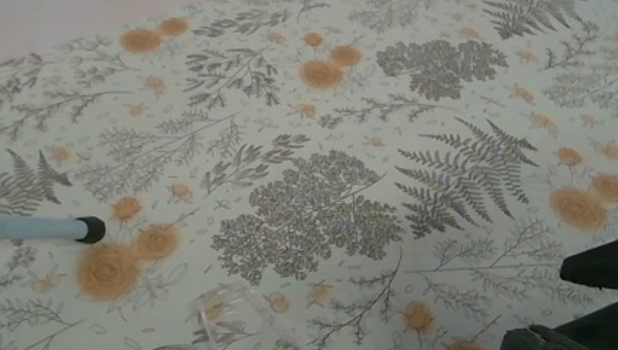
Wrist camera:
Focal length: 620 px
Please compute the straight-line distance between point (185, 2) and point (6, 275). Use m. 0.35
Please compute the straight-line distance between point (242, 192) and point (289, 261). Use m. 0.07
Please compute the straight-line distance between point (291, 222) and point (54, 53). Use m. 0.29
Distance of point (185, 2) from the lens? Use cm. 64
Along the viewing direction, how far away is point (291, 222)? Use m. 0.47
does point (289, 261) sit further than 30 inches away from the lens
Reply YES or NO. NO
